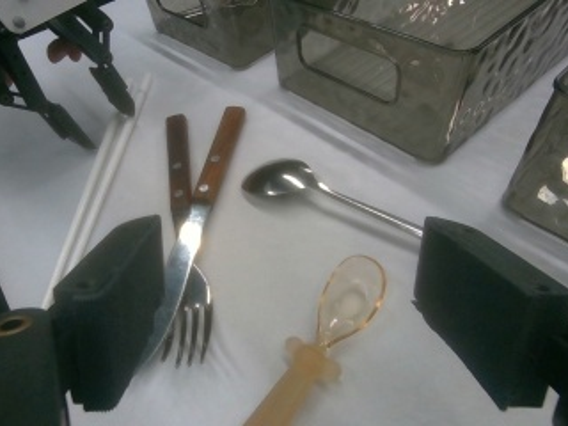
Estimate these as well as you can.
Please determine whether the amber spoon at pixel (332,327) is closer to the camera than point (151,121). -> Yes
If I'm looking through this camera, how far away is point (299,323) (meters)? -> 0.190
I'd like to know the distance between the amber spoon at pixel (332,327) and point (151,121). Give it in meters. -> 0.221
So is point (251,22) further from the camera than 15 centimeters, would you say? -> Yes
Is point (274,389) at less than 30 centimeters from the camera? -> Yes
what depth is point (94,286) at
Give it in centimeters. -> 6.6
